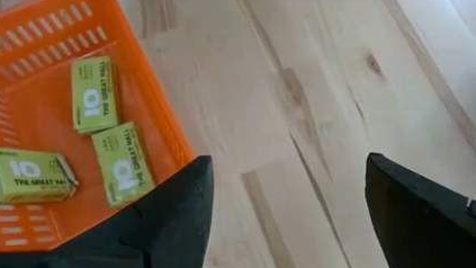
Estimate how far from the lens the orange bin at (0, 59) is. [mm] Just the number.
247

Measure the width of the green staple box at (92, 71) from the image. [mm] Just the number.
28

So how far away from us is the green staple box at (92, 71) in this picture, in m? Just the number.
0.26

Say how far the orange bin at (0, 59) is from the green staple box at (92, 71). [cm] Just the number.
6

